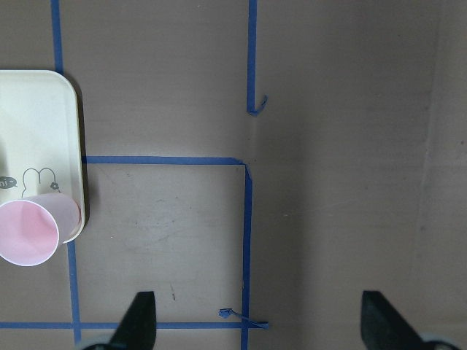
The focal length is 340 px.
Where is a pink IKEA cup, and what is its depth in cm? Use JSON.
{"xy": [36, 224], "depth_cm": 44.1}
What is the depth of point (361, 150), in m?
0.451
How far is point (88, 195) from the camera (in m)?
0.451
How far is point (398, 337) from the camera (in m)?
0.113
